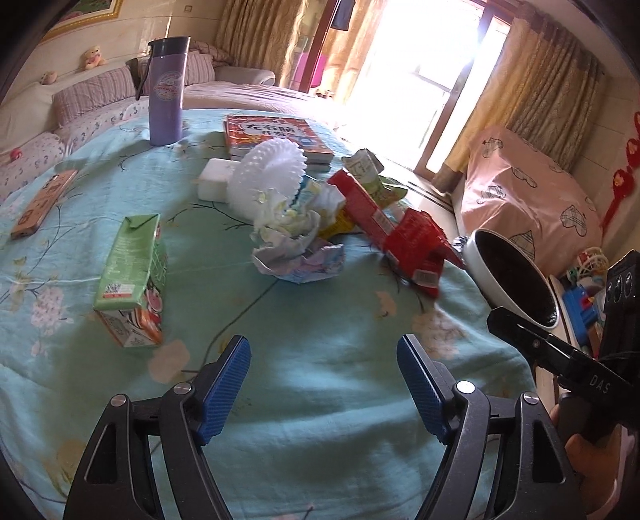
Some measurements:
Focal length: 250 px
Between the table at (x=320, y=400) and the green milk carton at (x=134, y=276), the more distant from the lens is the table.
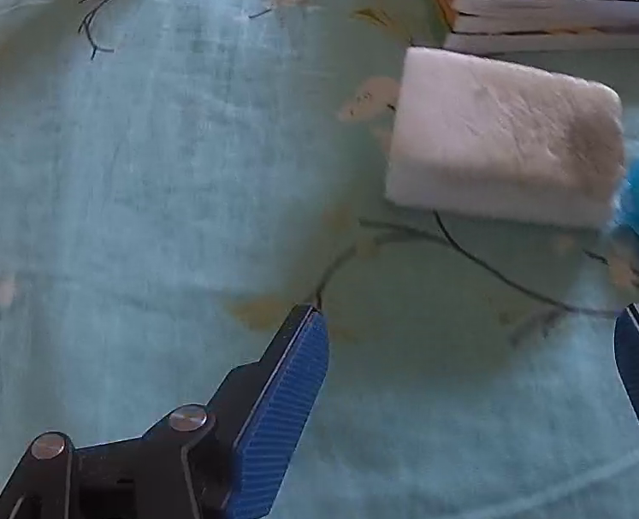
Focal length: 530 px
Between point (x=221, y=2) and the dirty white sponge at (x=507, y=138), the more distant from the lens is point (x=221, y=2).
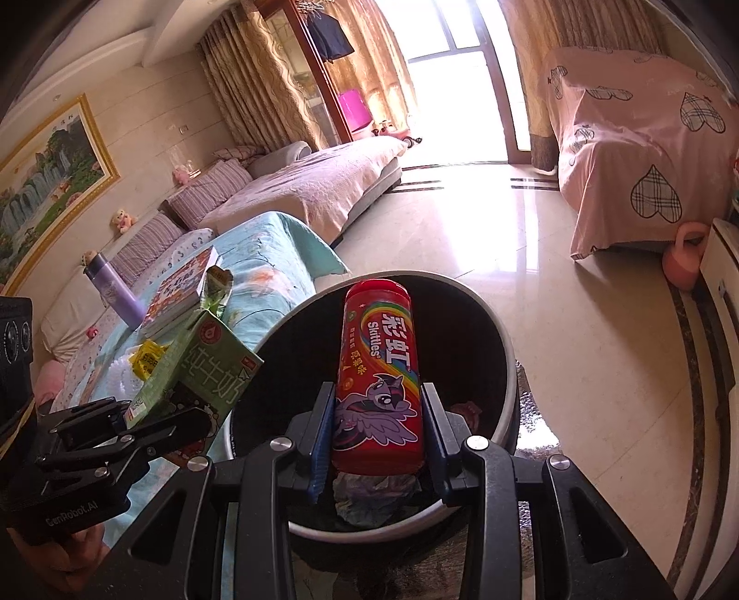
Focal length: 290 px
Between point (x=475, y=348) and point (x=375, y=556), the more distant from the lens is point (x=475, y=348).
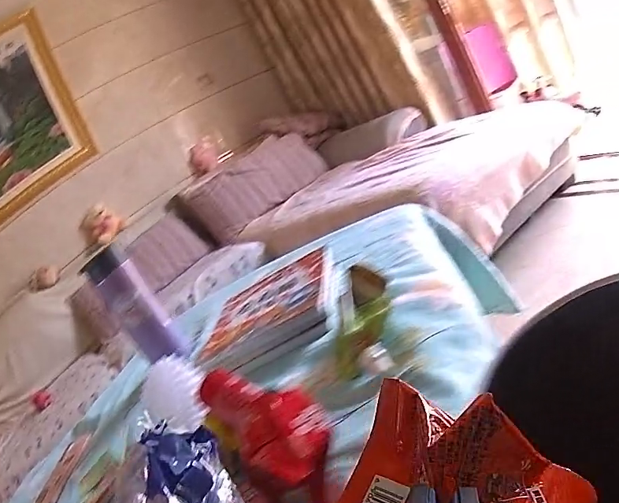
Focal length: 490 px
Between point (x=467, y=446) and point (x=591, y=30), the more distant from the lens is point (x=591, y=30).
